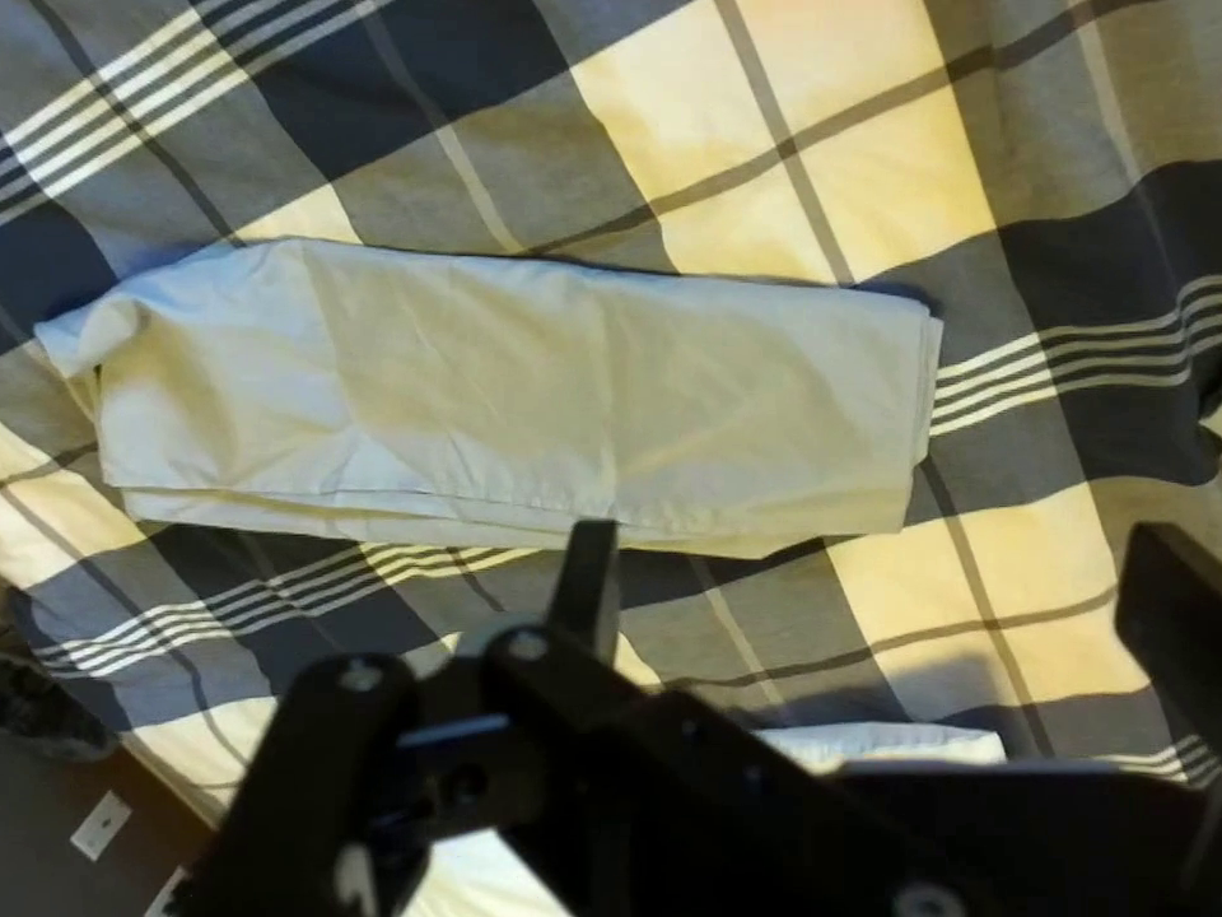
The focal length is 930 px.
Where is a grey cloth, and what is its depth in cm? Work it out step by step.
Location: (360, 392)
Edge pixels: (54, 364), (925, 444)
Size in pixels = sqrt((925 - 54)^2 + (444 - 364)^2) = 875 px
Real size: about 48.0 cm
Distance from the camera = focal length * real size / size in pixels = 930 * 48.0 / 875 = 51.0 cm
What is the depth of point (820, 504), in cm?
51.4
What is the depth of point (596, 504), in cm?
56.0
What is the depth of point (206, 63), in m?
0.47
